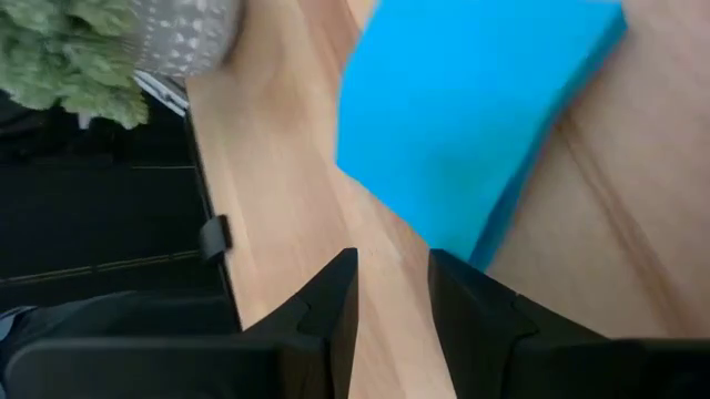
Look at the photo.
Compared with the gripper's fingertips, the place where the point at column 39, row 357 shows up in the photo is lower.
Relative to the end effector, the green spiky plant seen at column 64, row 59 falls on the left.
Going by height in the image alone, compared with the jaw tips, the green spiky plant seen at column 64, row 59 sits higher.
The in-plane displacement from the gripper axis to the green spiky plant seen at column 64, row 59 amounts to 150 millimetres left and 60 millimetres up.
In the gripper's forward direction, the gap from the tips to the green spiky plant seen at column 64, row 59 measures 87 millimetres.
